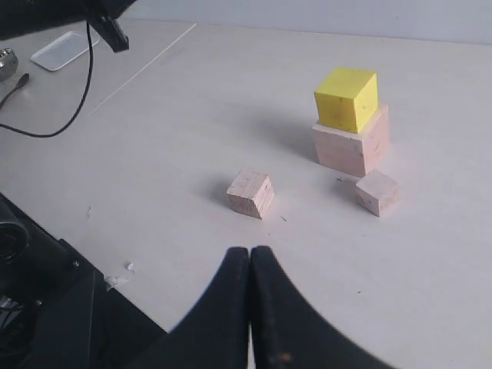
For the yellow cube at (346, 96) versus the small wooden cube at (250, 192) in the camera frame, the vertical direction is up.
For it to be horizontally centred in the picture, the yellow cube at (346, 96) would have to travel to the left.
Horizontal move in the image needed to bring the small wooden cube at (250, 192) to the yellow cube at (346, 96): right.
